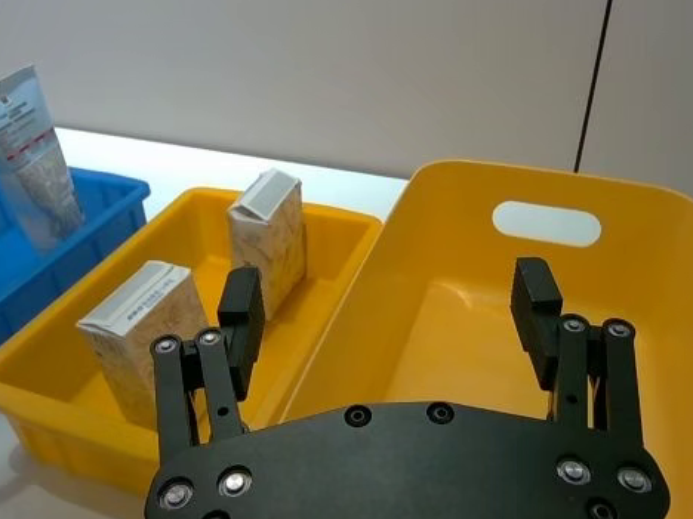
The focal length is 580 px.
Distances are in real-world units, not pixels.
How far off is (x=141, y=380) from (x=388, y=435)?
0.854ft

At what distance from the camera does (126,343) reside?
12.69 inches

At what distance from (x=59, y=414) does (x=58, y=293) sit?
163 mm

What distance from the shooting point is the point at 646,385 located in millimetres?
420

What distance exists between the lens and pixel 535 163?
0.617 m

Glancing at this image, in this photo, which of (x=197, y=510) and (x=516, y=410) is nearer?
(x=197, y=510)

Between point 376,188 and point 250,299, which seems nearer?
point 250,299

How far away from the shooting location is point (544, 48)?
21.28 inches

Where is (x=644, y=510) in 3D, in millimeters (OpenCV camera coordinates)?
(53, 44, 103)

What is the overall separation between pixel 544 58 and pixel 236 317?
1.592 ft

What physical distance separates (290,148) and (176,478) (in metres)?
0.631

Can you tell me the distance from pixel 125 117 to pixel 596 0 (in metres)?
0.597

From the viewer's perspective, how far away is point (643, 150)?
0.566 meters

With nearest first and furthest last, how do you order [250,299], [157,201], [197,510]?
[197,510], [250,299], [157,201]

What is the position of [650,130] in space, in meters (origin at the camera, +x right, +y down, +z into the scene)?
(0.298, -0.126, 0.551)

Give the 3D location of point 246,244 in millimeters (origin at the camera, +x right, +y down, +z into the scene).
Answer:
(-72, -11, 422)

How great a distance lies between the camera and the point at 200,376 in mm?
162

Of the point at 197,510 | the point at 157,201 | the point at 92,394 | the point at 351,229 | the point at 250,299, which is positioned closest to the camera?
the point at 197,510

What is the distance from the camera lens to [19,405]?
0.330 m

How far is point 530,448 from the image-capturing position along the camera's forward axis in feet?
0.375

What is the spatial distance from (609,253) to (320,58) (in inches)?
14.43

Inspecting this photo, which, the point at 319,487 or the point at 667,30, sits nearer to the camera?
the point at 319,487

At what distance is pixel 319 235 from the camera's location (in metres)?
0.495
